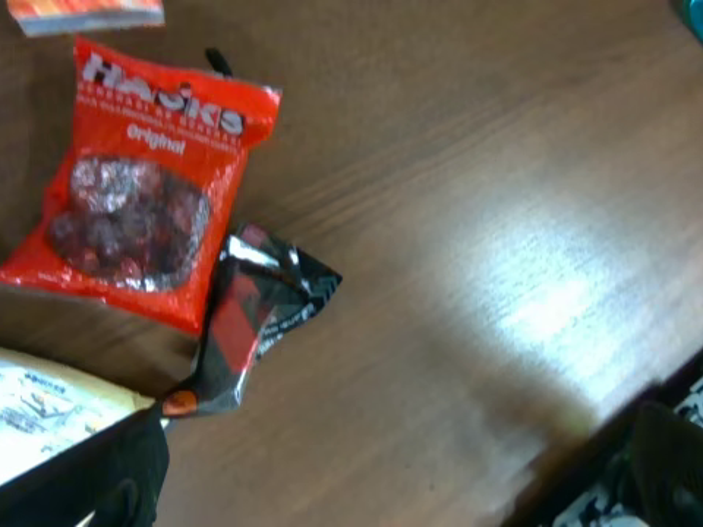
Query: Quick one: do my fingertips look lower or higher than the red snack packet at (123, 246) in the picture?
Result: In the picture, the fingertips appear lower than the red snack packet at (123, 246).
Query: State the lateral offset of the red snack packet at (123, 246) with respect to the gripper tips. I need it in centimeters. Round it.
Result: Approximately 16 cm left.
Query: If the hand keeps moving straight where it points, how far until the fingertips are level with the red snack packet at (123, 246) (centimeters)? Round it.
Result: Roughly 18 cm ahead of the tips.
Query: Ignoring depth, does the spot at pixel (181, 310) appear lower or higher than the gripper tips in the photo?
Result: The spot at pixel (181, 310) is higher in the photo.
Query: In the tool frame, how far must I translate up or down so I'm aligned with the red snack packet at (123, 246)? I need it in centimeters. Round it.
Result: Shift 4 cm down.
